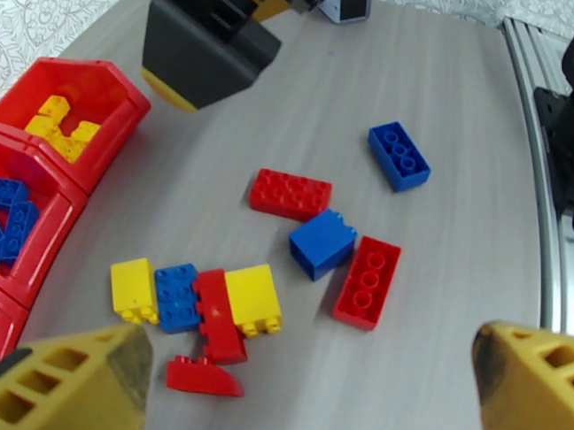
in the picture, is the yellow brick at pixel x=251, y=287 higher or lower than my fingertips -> higher
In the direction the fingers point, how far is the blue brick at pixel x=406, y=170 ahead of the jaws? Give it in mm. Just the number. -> 221
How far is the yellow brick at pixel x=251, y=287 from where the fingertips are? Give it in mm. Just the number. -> 157
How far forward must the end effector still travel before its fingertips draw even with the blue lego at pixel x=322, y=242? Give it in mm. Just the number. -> 151
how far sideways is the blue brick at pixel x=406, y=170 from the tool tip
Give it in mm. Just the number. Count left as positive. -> -87
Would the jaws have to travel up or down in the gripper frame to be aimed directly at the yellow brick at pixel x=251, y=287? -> down
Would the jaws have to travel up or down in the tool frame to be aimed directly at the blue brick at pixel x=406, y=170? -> down
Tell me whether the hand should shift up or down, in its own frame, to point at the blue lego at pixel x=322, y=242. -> down
